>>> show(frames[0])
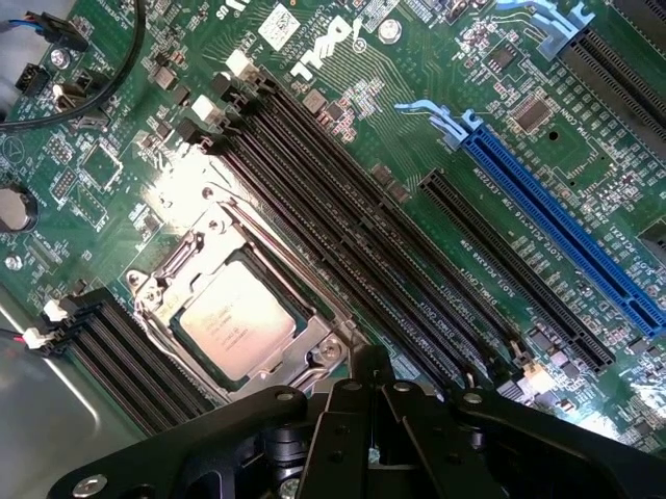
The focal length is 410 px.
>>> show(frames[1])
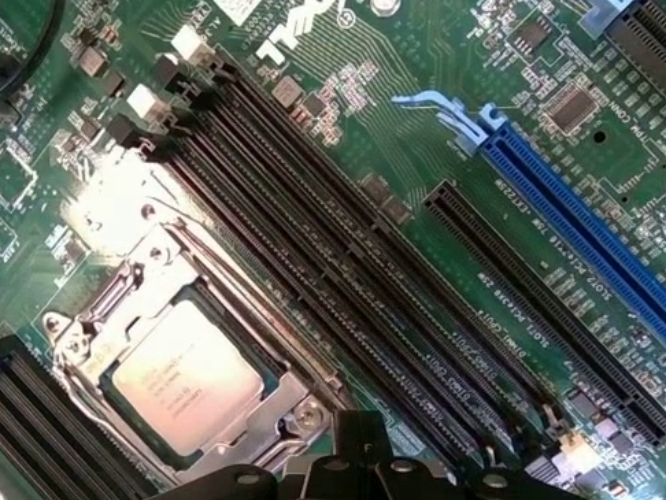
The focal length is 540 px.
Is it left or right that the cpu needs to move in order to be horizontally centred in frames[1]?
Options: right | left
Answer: right
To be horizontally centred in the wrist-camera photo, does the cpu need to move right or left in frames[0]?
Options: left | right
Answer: right
